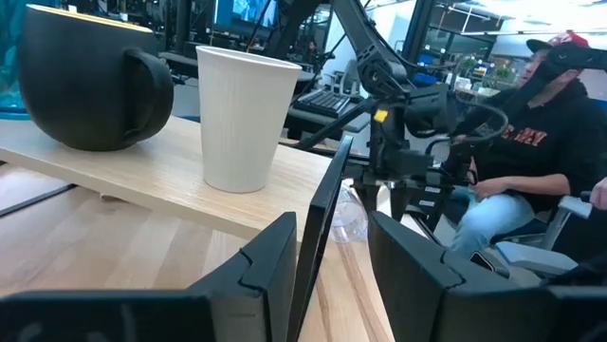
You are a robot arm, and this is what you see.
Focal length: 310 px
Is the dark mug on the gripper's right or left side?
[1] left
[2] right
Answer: 1
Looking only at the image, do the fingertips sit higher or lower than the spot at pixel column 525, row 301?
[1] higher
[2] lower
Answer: 1
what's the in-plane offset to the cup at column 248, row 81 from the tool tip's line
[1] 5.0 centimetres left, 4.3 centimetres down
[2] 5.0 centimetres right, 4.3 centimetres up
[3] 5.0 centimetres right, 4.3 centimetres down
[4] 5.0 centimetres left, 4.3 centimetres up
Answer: 4
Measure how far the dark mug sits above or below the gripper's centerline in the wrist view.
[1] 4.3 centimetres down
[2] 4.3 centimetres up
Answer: 2
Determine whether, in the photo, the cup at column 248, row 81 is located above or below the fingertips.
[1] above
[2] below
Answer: 1
